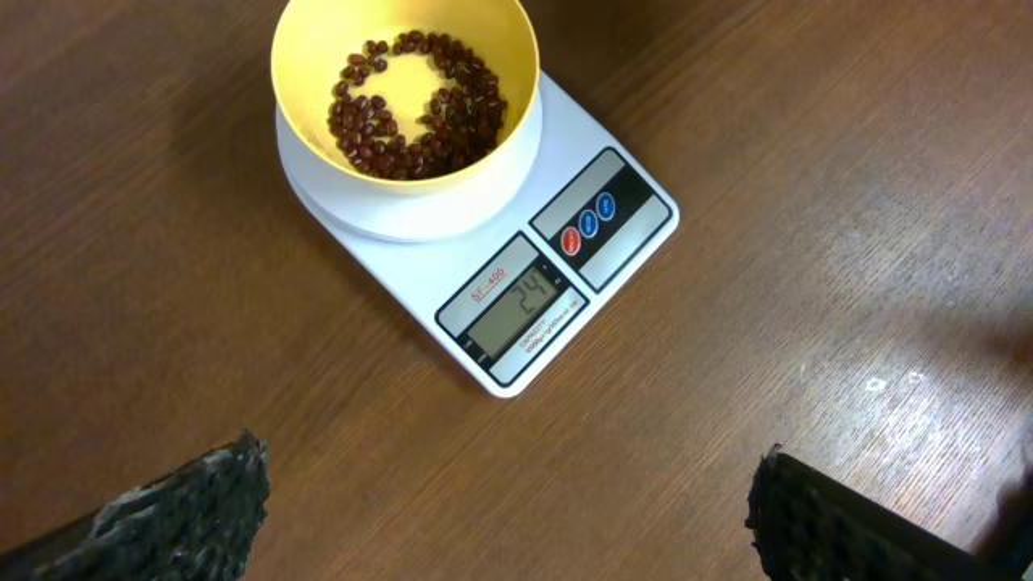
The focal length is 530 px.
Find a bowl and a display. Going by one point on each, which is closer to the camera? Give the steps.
Bowl: at (328, 26), depth ~ 25.6 cm
Display: at (528, 296), depth ~ 28.8 cm
Depths: 25.6 < 28.8
Answer: bowl
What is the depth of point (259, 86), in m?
0.319
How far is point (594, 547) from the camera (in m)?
0.285
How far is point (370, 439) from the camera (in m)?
0.286
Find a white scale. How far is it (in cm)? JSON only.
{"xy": [504, 257], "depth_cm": 28.7}
